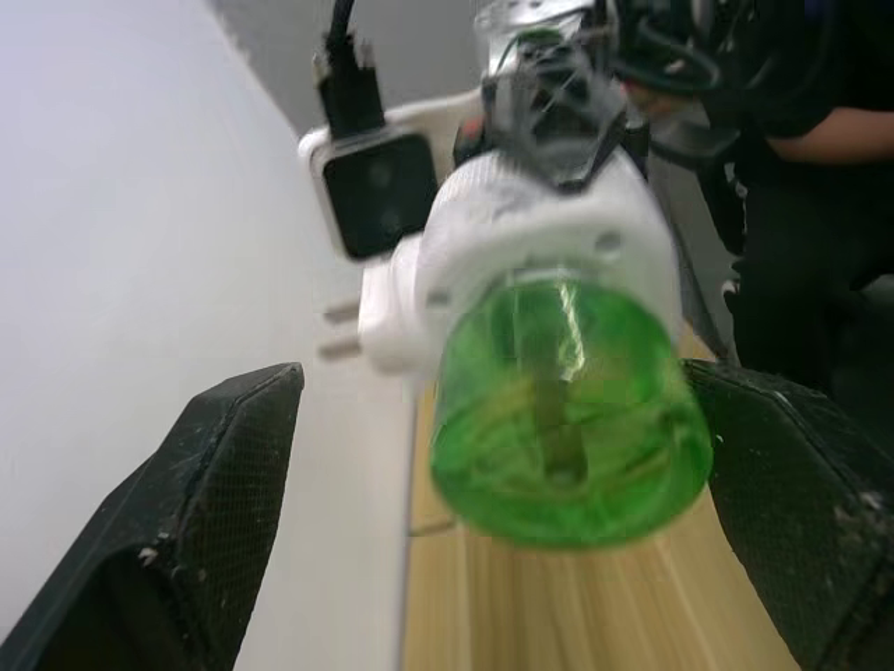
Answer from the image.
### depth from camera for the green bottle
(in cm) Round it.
I'd estimate 8 centimeters.

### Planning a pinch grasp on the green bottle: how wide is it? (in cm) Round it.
4 centimeters, roughly.

